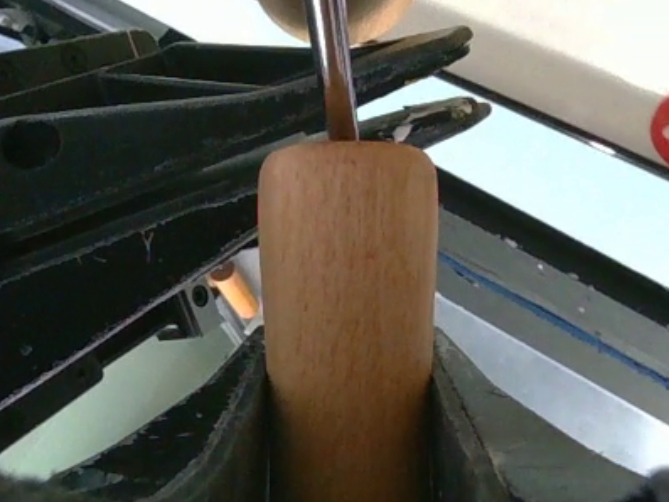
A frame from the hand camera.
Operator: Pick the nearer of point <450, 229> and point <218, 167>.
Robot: point <218, 167>
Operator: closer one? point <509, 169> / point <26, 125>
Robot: point <26, 125>
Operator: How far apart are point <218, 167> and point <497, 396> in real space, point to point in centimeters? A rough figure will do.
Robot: 7 centimeters
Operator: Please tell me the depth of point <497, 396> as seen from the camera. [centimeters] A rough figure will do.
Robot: 10 centimeters
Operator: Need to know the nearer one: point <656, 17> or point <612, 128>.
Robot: point <656, 17>
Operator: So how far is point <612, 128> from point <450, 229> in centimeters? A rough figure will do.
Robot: 18 centimeters
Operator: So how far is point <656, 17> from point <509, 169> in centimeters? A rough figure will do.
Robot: 13 centimeters
